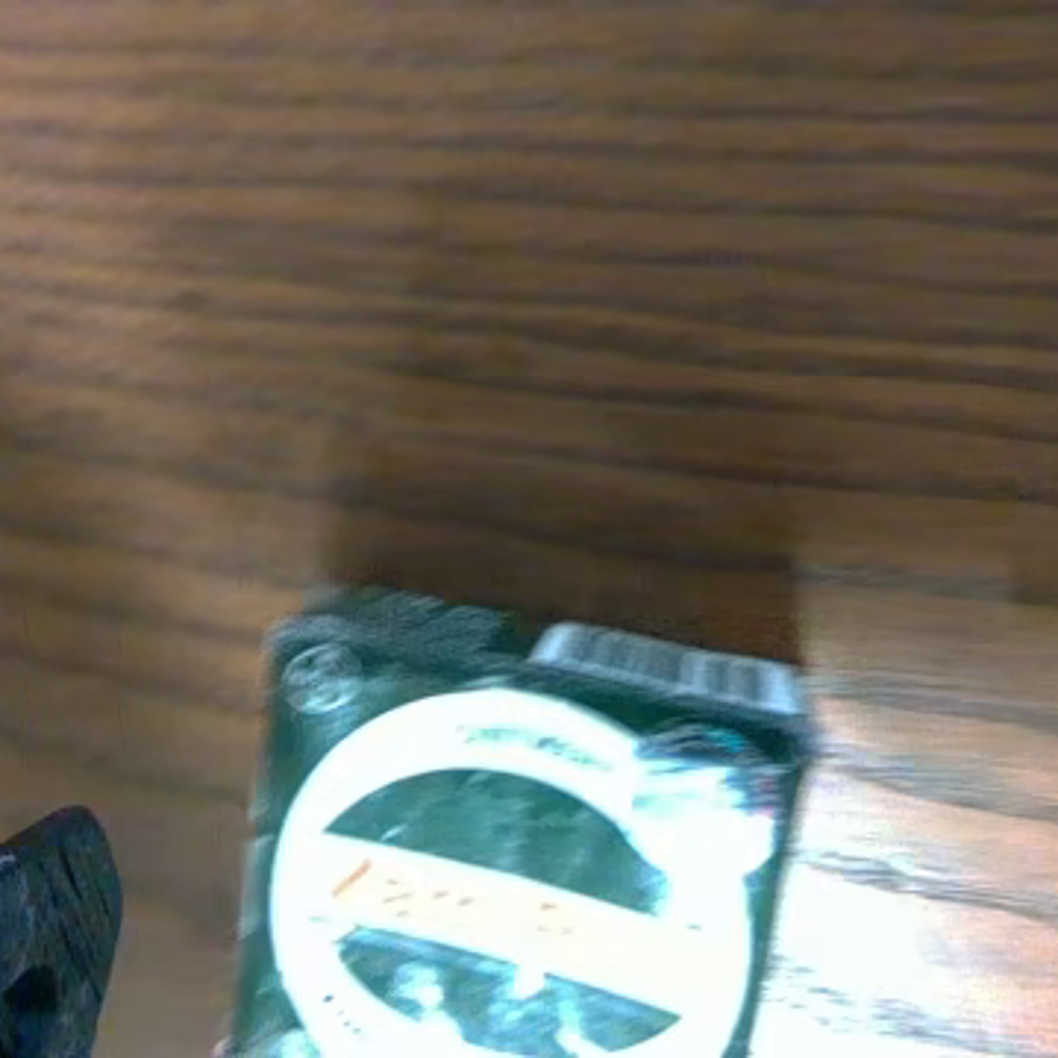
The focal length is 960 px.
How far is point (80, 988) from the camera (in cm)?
8.4
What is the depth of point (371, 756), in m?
0.11
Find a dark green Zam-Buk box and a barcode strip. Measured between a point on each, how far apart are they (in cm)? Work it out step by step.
Dark green Zam-Buk box: at (530, 780), depth ≈ 10.4 cm
Barcode strip: at (621, 656), depth ≈ 11.4 cm
Gap in the image plane ≈ 1.6 cm
Depth gap = 11.4 - 10.4 = 1.0 cm
Total distance = sqrt(gap in the image plane^2 + depth gap^2) = sqrt(1.6^2 + 1.0^2) = 1.9 cm
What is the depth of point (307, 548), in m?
0.13
